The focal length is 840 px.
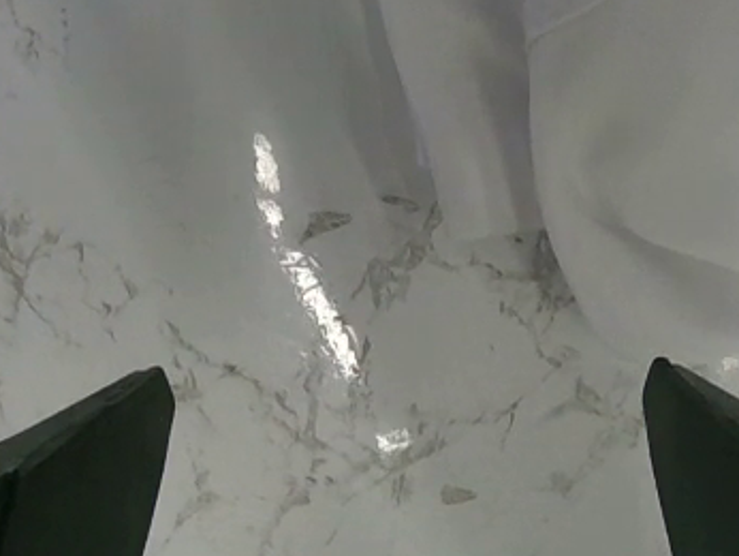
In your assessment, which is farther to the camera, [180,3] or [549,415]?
[549,415]

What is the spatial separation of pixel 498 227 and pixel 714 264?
0.177 ft

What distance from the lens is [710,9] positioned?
0.181m

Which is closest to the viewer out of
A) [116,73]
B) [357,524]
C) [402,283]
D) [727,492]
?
[727,492]

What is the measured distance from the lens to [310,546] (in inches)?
9.96

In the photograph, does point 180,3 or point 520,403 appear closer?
point 180,3

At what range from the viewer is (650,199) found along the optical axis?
0.643 feet

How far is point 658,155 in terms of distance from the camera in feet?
0.632

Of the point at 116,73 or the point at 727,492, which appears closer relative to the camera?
the point at 727,492

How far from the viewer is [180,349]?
0.752 ft

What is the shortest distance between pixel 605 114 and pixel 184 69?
100 mm

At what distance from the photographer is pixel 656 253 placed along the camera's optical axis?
0.200 m

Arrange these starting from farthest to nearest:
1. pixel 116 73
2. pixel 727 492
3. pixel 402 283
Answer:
1. pixel 402 283
2. pixel 116 73
3. pixel 727 492

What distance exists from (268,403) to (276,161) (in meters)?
0.068

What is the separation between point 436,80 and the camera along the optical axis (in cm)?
20.5

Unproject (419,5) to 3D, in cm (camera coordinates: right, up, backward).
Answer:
(1.2, 6.5, -19.9)

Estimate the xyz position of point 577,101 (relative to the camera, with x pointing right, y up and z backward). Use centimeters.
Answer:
(4.5, 3.8, -18.1)

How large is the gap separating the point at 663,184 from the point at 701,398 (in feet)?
0.291

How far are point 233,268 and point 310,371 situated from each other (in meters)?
0.036

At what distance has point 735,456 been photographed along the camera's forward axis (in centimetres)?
10.4

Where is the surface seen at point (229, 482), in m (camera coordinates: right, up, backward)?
(-0.040, -0.059, -0.244)

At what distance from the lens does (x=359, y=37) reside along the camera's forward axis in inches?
7.94

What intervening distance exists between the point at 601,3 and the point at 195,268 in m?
0.119
